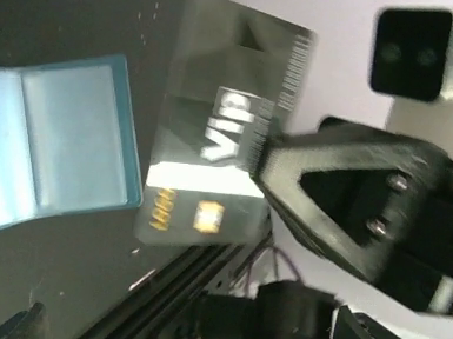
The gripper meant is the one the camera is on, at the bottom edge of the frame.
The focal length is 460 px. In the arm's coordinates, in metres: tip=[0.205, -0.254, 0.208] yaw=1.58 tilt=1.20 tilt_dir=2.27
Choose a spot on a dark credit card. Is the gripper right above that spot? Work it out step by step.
Dark credit card: at (218, 125)
Going straight down, the gripper lands: left of the image
Error right in the image: about 0.054 m
Error up in the image: about 0.063 m
Image right, in the arm's axes = (cos(yaw), sin(yaw)) = (cos(1.58), sin(1.58)) = (-0.009, 1.000)
Image up, in the arm's axes = (-sin(yaw), cos(yaw)) = (-1.000, -0.009)
Move = error right * image right + error up * image up = 0.054 * (-0.009, 1.000) + 0.063 * (-1.000, -0.009) = (-0.063, 0.053) m
Target = tip + move = (0.205, -0.254) + (-0.063, 0.053) = (0.142, -0.201) m
Length of the move = sqrt((-0.063)^2 + 0.053^2) = 0.082 m
Lined up (within 0.02 m)? 0.082 >= 0.02, so no
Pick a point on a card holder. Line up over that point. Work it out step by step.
Card holder: at (21, 151)
Going straight down, the gripper lands: left of the image
Error right in the image: about 0.119 m
Error up in the image: about 0.086 m
Image right, in the arm's axes = (cos(yaw), sin(yaw)) = (cos(1.58), sin(1.58)) = (-0.009, 1.000)
Image up, in the arm's axes = (-sin(yaw), cos(yaw)) = (-1.000, -0.009)
Move = error right * image right + error up * image up = 0.119 * (-0.009, 1.000) + 0.086 * (-1.000, -0.009) = (-0.087, 0.118) m
Target = tip + move = (0.205, -0.254) + (-0.087, 0.118) = (0.118, -0.136) m
Length of the move = sqrt((-0.087)^2 + 0.118^2) = 0.147 m
Lined up already (within 0.02 m)? 0.147 >= 0.02, so no
